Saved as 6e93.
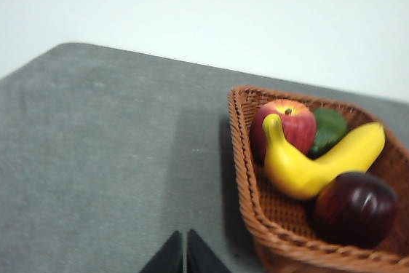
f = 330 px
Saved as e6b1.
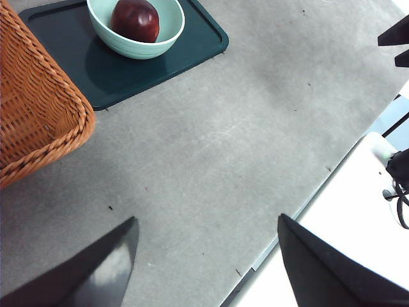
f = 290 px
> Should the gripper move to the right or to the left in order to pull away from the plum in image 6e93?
left
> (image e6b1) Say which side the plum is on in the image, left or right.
left
